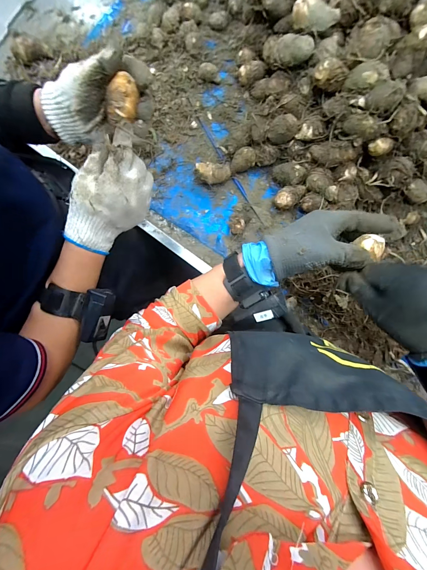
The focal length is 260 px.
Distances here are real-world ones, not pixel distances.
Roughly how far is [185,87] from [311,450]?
649 mm

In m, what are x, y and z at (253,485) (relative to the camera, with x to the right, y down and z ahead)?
(0.024, 0.117, 0.152)

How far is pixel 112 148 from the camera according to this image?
29.7 centimetres

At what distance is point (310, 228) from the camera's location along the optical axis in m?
0.300

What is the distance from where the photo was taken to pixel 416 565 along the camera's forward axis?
0.479ft

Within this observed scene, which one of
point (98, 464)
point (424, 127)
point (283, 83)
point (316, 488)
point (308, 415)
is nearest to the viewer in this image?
point (98, 464)

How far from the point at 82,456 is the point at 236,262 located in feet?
0.769

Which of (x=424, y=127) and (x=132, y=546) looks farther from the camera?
(x=424, y=127)

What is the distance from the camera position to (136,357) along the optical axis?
0.820 ft

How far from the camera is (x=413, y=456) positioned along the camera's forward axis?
20.6 cm

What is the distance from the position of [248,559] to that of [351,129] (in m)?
0.536

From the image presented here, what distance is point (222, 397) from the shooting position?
0.194 metres

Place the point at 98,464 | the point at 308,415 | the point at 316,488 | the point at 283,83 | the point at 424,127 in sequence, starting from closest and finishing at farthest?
the point at 98,464 < the point at 316,488 < the point at 308,415 < the point at 424,127 < the point at 283,83

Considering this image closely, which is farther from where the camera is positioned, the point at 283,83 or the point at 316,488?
the point at 283,83

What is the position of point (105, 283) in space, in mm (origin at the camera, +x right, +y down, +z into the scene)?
(-180, -2, 434)

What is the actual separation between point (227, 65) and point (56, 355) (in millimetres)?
641

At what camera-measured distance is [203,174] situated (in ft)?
1.632

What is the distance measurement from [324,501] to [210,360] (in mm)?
124

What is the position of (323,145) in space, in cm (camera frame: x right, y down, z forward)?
(19.5, -24.7, 46.0)

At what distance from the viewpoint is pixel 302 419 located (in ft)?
0.644

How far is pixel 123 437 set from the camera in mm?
158

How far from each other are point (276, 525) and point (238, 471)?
30 millimetres

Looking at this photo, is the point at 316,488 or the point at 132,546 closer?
the point at 132,546
